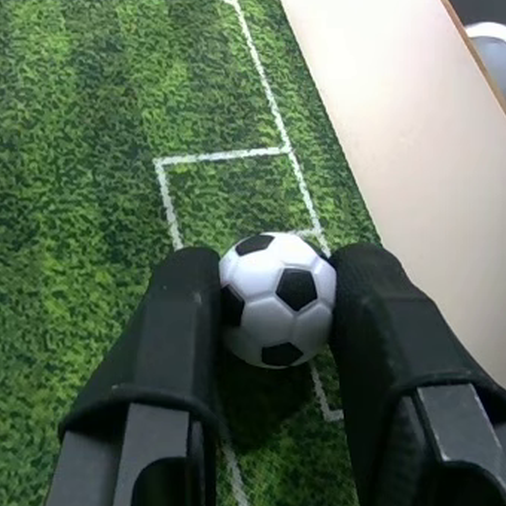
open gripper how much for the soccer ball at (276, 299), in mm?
For the soccer ball at (276, 299), the width is 16 mm.

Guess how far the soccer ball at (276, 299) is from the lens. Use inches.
The soccer ball at (276, 299) has a depth from the camera of 3.3 in.

